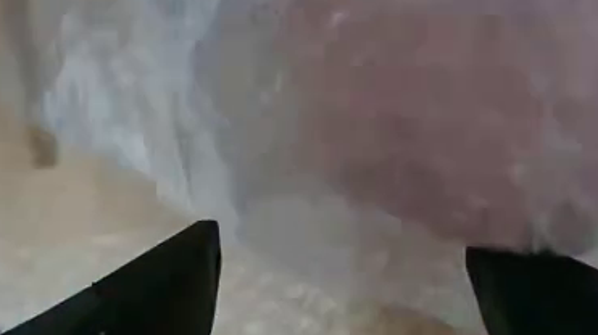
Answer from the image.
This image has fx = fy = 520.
Work out how far pixel x=28, y=203 is from pixel x=208, y=247. Answer in cm.

~10.9 centimetres

Estimate depth: pixel x=65, y=202. Answer in cm.

Somewhere near 17.2 centimetres.

depth of pixel x=126, y=232
Answer in cm.

Estimated at 17.0 centimetres.

